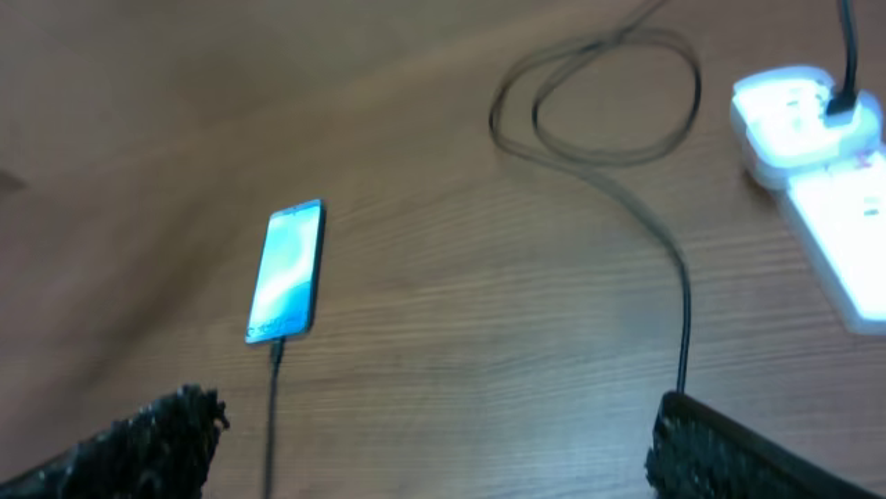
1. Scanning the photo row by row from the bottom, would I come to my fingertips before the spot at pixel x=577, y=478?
No.
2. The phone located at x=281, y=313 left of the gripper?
Yes.
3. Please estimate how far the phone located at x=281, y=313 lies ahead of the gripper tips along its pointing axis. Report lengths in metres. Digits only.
0.300
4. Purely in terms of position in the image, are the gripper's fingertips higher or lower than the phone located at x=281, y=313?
Lower.
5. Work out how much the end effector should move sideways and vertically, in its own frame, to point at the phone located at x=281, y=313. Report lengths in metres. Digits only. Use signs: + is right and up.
[-0.156, -0.170]
